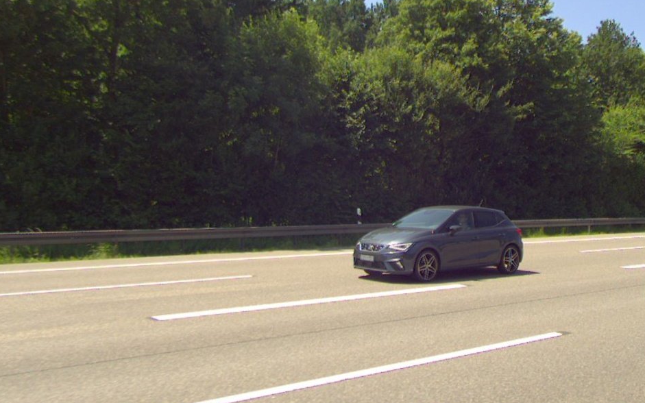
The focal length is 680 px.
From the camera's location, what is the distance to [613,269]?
49.9 ft

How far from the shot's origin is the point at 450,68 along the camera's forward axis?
1248 inches

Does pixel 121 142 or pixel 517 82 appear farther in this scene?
pixel 517 82

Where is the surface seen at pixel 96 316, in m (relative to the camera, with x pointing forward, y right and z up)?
(9.10, -2.92, -1.45)

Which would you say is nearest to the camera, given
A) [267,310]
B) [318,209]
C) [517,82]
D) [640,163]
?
[267,310]

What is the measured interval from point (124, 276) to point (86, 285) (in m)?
1.38

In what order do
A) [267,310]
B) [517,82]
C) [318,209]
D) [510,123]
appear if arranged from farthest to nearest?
1. [517,82]
2. [510,123]
3. [318,209]
4. [267,310]

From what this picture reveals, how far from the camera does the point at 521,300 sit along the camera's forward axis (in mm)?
10405

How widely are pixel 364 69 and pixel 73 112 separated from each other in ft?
47.8

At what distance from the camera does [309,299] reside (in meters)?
10.6

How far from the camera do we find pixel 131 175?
25.1m

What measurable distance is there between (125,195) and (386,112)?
12.2 metres

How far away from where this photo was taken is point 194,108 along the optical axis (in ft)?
81.4

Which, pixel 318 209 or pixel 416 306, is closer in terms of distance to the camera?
pixel 416 306

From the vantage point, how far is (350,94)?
30.4 metres

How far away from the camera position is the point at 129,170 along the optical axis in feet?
84.4

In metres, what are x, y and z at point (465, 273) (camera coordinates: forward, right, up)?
(14.52, 3.11, -1.49)

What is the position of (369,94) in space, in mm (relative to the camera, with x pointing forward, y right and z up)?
(31607, 2241, 4790)

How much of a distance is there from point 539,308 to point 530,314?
509mm

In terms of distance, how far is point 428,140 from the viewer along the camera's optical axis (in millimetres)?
33722

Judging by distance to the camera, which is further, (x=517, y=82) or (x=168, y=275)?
(x=517, y=82)

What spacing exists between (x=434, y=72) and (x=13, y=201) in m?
18.8

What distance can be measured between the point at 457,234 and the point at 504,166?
24.9 meters
